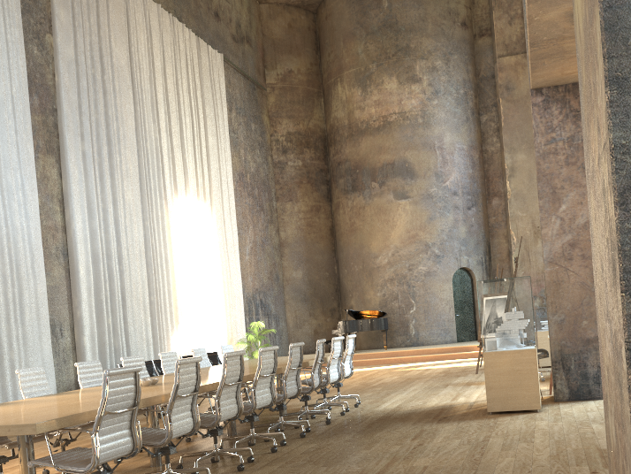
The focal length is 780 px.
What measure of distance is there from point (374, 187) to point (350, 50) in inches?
169

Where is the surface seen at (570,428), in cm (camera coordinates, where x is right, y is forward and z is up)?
(244, 723, -182)

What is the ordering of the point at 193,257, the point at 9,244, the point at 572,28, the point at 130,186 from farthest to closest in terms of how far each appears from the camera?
the point at 193,257
the point at 130,186
the point at 9,244
the point at 572,28

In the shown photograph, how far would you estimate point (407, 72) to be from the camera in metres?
24.2

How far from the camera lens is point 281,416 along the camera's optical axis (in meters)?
8.38

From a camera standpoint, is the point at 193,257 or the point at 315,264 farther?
the point at 315,264

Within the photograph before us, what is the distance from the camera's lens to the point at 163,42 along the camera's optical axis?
60.0 ft

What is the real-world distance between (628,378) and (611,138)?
663 mm

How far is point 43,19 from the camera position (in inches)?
558

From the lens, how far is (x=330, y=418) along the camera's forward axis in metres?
9.48

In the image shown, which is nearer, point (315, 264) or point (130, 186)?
point (130, 186)

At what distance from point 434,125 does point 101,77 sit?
11529 millimetres

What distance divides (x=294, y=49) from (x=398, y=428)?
19713 mm

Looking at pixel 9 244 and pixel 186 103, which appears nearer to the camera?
pixel 9 244

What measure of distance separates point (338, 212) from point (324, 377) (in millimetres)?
14976

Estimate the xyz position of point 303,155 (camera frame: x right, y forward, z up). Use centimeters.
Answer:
(-38, 2576, 260)

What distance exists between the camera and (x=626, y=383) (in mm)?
2156

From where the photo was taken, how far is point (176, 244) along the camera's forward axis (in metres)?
17.5

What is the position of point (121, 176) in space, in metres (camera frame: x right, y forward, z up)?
(-3.82, 15.64, 1.16)

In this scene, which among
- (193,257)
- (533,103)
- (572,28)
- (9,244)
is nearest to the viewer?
(572,28)

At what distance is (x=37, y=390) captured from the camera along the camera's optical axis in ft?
23.1

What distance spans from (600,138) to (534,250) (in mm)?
14394

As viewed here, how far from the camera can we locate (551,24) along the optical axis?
25.3 feet
